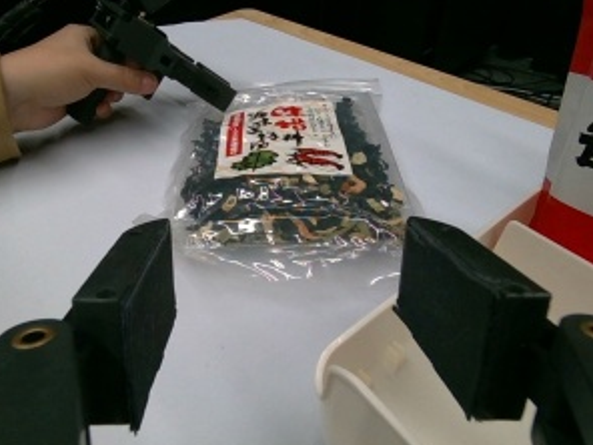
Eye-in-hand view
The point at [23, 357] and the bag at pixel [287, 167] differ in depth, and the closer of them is the point at [23, 357].
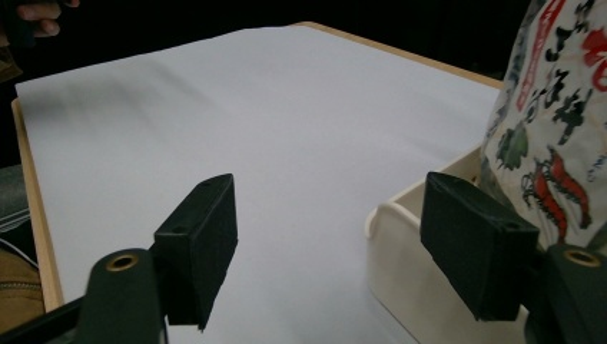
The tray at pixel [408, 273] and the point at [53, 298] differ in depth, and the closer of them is the tray at pixel [408, 273].
